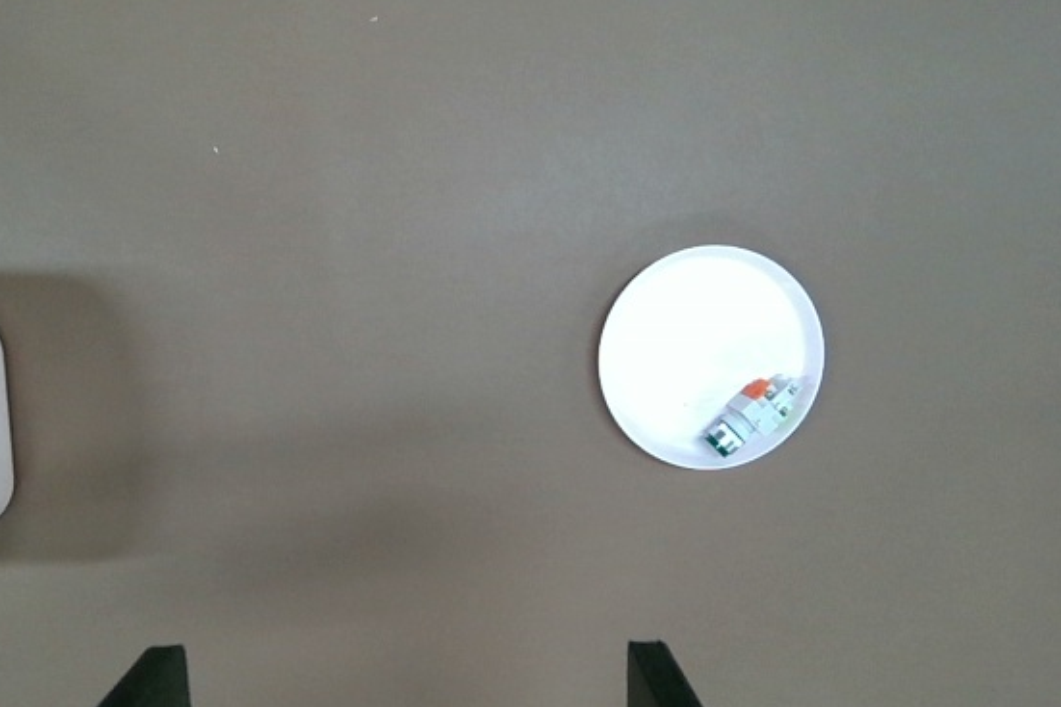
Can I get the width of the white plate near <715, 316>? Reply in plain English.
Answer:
The width across the white plate near <715, 316> works out to 18.4 cm.
